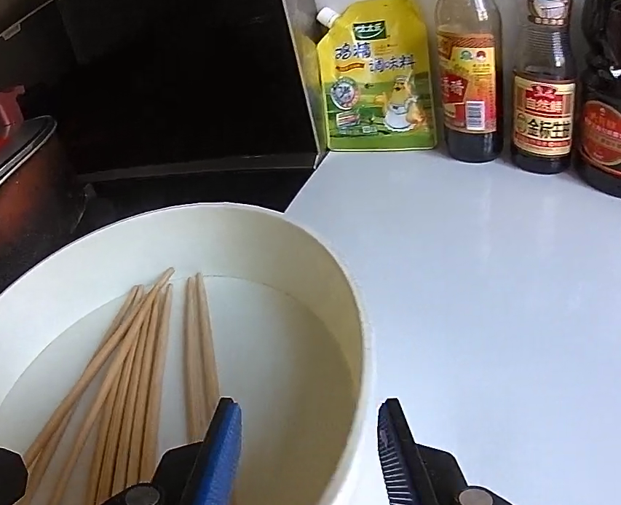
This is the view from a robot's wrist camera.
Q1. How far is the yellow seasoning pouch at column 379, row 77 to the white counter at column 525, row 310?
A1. 0.312 metres

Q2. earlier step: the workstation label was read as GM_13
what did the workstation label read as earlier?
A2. the workstation label read as GM_13.

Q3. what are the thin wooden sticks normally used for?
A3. picking up food

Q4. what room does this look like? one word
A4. kitchen

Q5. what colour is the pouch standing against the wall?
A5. the pouch is mostly yellow.

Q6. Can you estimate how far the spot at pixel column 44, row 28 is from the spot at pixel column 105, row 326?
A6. 0.488 metres

